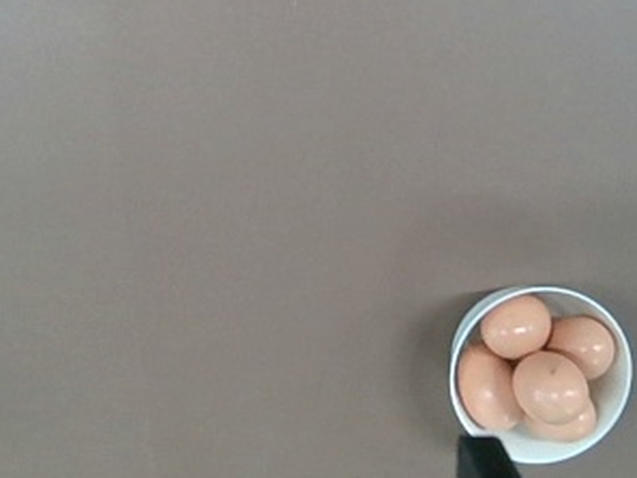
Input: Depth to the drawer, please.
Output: I can't spot any drawer.
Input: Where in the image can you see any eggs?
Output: (522, 329)
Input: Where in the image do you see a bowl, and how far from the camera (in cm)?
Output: (462, 384), 56.3 centimetres
